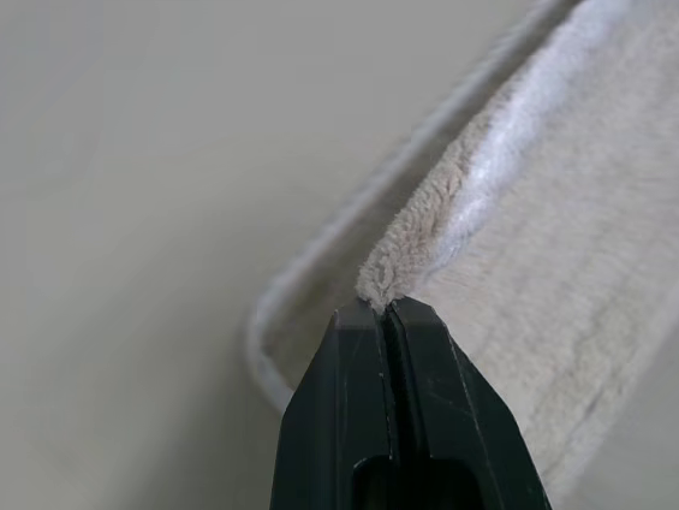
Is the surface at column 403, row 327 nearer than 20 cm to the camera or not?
yes
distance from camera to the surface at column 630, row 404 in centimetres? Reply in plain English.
About 14.0 cm from the camera.
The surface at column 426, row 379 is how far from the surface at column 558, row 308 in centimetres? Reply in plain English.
10.1 cm
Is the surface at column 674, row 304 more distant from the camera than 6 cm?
yes
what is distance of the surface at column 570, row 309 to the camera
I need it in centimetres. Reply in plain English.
I'd say 15.1 cm.
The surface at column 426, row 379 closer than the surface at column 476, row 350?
yes
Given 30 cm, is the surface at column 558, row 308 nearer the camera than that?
yes
